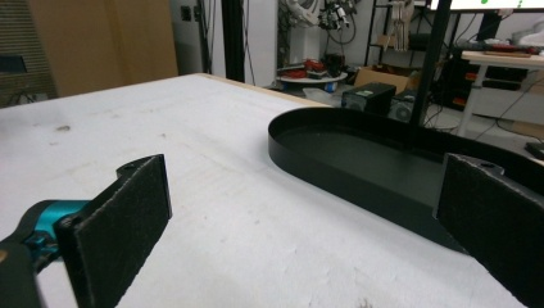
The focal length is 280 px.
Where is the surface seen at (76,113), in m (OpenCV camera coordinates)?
(-0.329, -0.067, 0.466)

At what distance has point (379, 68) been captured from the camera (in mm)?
2548

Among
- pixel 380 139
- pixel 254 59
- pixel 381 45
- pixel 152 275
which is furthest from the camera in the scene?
pixel 381 45

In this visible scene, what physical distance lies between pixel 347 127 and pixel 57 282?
349 mm

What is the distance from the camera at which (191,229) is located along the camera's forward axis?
0.23m

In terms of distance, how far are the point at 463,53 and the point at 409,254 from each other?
1.40 m

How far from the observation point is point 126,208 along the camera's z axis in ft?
0.21

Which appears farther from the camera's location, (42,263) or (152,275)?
(152,275)

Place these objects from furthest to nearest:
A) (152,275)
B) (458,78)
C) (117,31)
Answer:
(458,78) > (117,31) > (152,275)

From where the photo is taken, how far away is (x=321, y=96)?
8.573 feet

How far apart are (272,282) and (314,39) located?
3.01 metres

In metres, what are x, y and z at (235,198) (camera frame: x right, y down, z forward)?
(-0.034, 0.042, 0.263)

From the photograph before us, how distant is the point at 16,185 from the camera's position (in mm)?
278

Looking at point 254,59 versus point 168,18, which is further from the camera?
point 254,59

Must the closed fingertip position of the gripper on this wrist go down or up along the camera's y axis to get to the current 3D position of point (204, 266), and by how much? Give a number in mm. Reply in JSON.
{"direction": "down", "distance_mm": 72}

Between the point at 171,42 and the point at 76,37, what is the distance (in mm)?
504

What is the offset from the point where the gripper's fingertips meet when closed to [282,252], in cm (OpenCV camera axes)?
(-0.1, 6.6, 9.2)

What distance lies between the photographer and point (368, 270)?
19.2cm

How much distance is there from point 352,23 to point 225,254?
10.708 feet

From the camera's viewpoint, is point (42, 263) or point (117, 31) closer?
point (42, 263)

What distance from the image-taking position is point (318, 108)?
396 mm

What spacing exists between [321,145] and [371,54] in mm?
3029

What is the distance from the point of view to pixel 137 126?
16.26 inches

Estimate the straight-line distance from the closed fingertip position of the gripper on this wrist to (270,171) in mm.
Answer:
193

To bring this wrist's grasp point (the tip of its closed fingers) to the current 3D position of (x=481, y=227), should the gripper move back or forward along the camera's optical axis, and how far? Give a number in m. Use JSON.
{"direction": "back", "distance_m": 0.037}

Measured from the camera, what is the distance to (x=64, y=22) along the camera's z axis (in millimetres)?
1366

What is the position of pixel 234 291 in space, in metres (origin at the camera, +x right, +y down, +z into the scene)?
(-0.024, 0.088, 0.176)
